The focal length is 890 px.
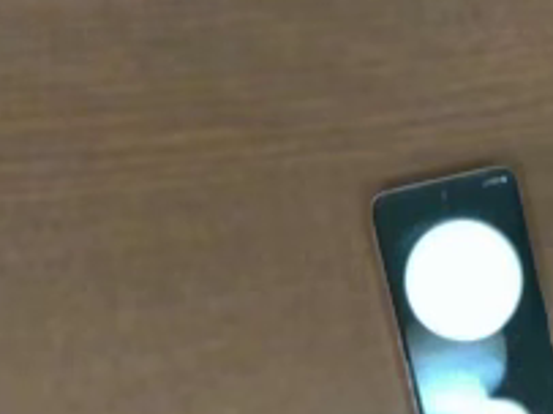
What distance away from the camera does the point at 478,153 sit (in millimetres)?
412

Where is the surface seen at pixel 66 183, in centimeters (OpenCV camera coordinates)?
(-8.7, -0.9, 40.1)

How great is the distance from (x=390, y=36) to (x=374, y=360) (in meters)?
0.150

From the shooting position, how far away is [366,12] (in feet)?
1.358

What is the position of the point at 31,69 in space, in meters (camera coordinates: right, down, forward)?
(-0.101, -0.058, 0.404)

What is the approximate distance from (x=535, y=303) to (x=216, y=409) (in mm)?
153

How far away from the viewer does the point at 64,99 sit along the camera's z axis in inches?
15.89

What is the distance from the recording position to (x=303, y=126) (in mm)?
408

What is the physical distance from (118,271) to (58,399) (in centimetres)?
6.0

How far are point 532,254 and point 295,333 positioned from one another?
0.381ft

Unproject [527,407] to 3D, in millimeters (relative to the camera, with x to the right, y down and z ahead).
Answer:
(117, 94, 397)

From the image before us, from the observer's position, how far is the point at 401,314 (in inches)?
15.71

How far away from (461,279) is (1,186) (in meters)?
0.202

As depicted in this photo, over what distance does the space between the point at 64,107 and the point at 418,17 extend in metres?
0.162

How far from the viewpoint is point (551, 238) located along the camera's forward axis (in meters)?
0.410

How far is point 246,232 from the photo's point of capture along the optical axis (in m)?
0.403

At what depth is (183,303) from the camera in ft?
1.310

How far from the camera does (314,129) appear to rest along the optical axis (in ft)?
1.339
